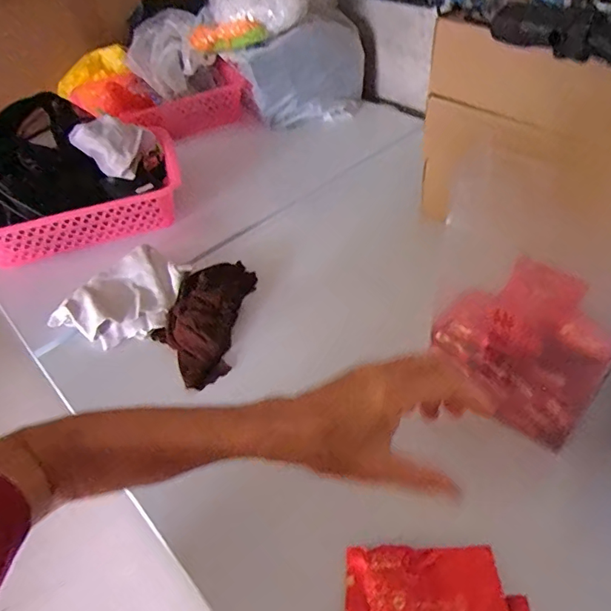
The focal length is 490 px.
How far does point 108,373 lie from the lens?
24.04 inches

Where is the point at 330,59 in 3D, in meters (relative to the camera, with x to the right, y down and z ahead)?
(0.046, -0.450, 0.893)

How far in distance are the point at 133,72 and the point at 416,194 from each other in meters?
0.67

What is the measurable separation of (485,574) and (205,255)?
50.2 centimetres

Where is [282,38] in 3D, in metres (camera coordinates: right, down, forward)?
(-0.039, -0.461, 0.845)

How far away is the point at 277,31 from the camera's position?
0.83 m

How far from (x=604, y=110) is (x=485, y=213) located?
161mm

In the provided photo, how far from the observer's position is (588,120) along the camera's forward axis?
1.612 feet

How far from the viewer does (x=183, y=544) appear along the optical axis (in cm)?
45.8

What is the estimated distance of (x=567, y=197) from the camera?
52.3 cm

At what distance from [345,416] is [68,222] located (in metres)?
0.54

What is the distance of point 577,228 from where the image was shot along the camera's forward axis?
0.52 m

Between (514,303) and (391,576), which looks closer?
(391,576)

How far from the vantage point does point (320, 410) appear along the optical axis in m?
0.30

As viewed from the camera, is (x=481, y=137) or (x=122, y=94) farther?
(x=122, y=94)

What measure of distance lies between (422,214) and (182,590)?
52.8cm

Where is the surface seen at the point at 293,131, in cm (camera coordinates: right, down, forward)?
(-2.4, -33.3, 93.7)

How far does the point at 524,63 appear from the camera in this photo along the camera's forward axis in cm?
51.3

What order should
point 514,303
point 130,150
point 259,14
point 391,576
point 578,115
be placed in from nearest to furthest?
point 391,576 < point 514,303 < point 578,115 < point 130,150 < point 259,14

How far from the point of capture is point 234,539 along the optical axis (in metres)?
0.47

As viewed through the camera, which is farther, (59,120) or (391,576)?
(59,120)

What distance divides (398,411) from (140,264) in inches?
18.08

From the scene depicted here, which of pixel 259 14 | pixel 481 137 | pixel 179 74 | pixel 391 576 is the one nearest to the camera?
pixel 391 576
